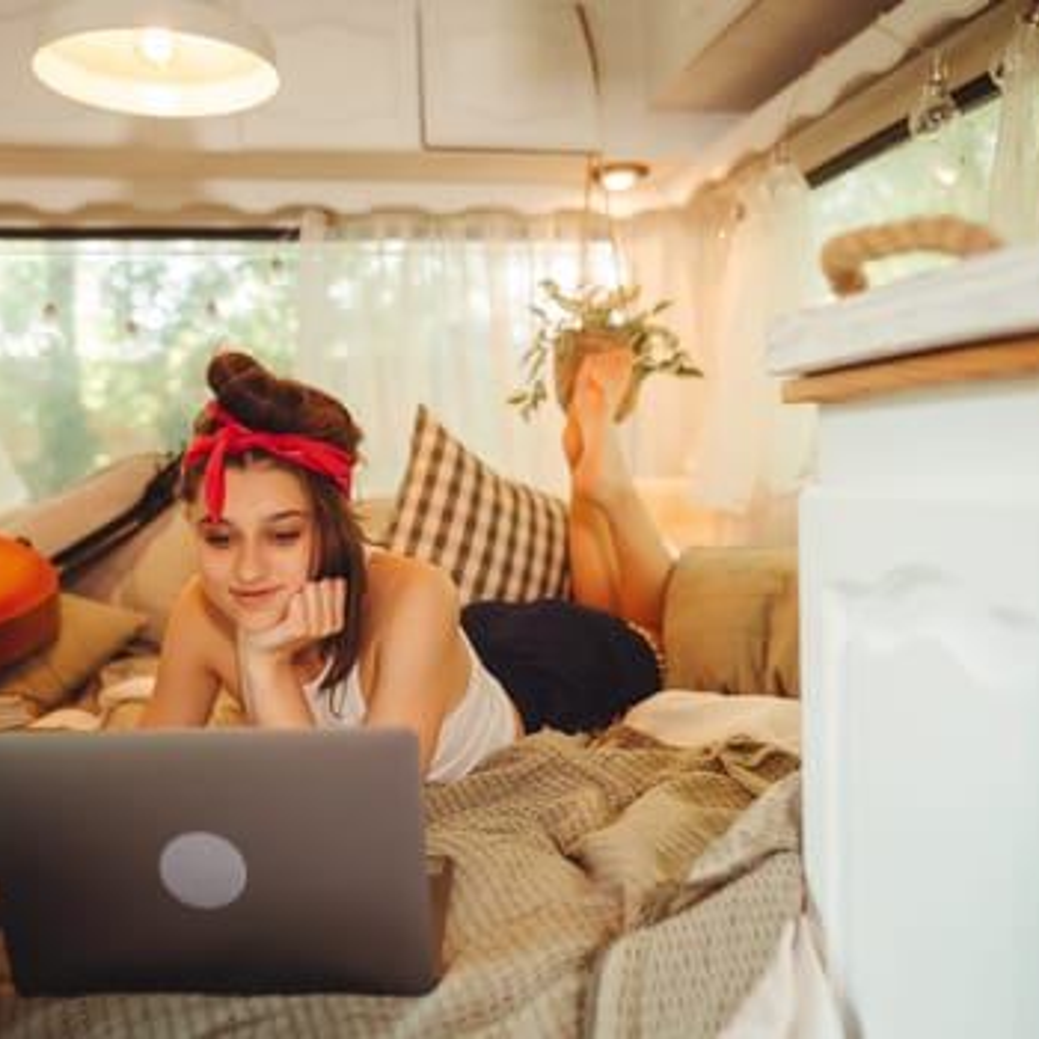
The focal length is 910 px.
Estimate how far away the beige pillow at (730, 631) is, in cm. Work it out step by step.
Edge pixels: (730, 547), (730, 694)
Actual span ≈ 28.8 cm
Span in pixels = 694 − 547 = 147 px
Depth = focal length × actual span / span in pixels = 910 × 28.8 / 147 = 178.3 cm
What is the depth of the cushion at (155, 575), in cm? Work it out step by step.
Edge pixels: (183, 508), (130, 608)
Actual span ≈ 26.4 cm
Span in pixels = √((183 − 130)² + (608 − 508)²) = 113 px
Depth = focal length × actual span / span in pixels = 910 × 26.4 / 113 = 212.6 cm
